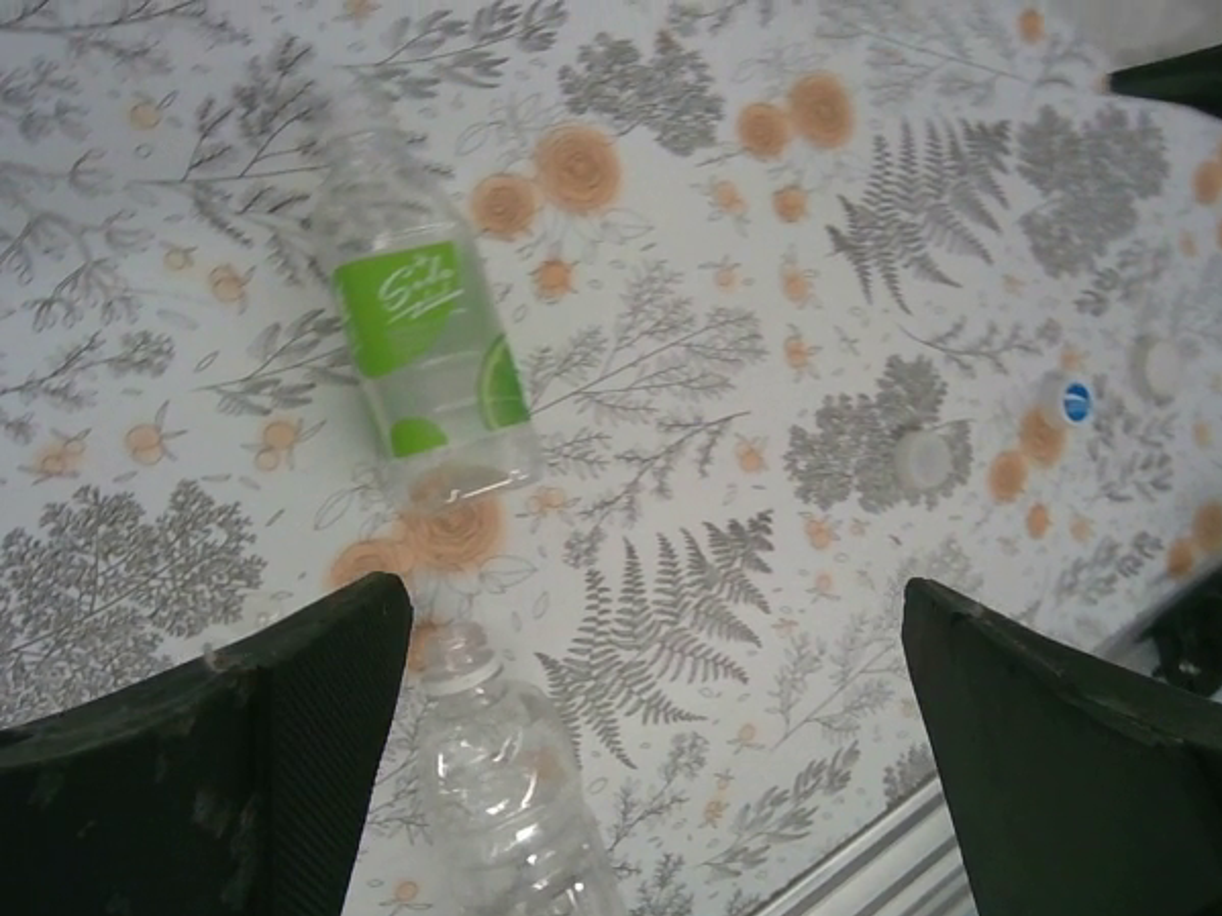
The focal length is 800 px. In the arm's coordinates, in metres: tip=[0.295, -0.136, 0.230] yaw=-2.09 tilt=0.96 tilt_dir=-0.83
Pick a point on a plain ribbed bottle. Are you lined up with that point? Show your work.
Plain ribbed bottle: pixel (511, 817)
Spot straight below the gripper: (457, 544)
Error right in the picture ≈ 0.024 m
Error up in the picture ≈ -0.125 m
Picture right, in the arm's axes = (cos(yaw), sin(yaw)) = (cos(-2.09), sin(-2.09)) = (-0.496, -0.868)
Picture up, in the arm's axes = (-sin(yaw), cos(yaw)) = (0.868, -0.496)
Move = error right * picture right + error up * picture up = 0.024 * (-0.496, -0.868) + (-0.125) * (0.868, -0.496) = (-0.120, 0.041) m
Target = tip + move = (0.295, -0.136) + (-0.120, 0.041) = (0.175, -0.095) m
Distance to move = sqrt((-0.120)^2 + 0.041^2) = 0.127 m
Lined up (within 0.02 m)? 0.127 >= 0.02, so no
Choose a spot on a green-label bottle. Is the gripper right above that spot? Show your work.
Green-label bottle: pixel (419, 347)
Spot straight below the gripper: (457, 544)
Error right in the picture ≈ -0.025 m
Error up in the picture ≈ 0.073 m
Picture right, in the arm's axes = (cos(yaw), sin(yaw)) = (cos(-2.09), sin(-2.09)) = (-0.496, -0.868)
Picture up, in the arm's axes = (-sin(yaw), cos(yaw)) = (0.868, -0.496)
Move = error right * picture right + error up * picture up = -0.025 * (-0.496, -0.868) + 0.073 * (0.868, -0.496) = (0.076, -0.015) m
Target = tip + move = (0.295, -0.136) + (0.076, -0.015) = (0.371, -0.151) m
Distance to move = sqrt(0.076^2 + (-0.015)^2) = 0.077 m
Lined up (within 0.02 m)? 0.077 >= 0.02, so no
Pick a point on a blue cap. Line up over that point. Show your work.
Blue cap: pixel (1076, 400)
Spot straight below the gripper: (457, 544)
Error right in the picture ≈ 0.370 m
Error up in the picture ≈ 0.082 m
Picture right, in the arm's axes = (cos(yaw), sin(yaw)) = (cos(-2.09), sin(-2.09)) = (-0.496, -0.868)
Picture up, in the arm's axes = (-sin(yaw), cos(yaw)) = (0.868, -0.496)
Move = error right * picture right + error up * picture up = 0.370 * (-0.496, -0.868) + 0.082 * (0.868, -0.496) = (-0.112, -0.362) m
Target = tip + move = (0.295, -0.136) + (-0.112, -0.362) = (0.183, -0.498) m
Distance to move = sqrt((-0.112)^2 + (-0.362)^2) = 0.379 m
Lined up before the move (within 0.02 m)? 0.379 >= 0.02, so no
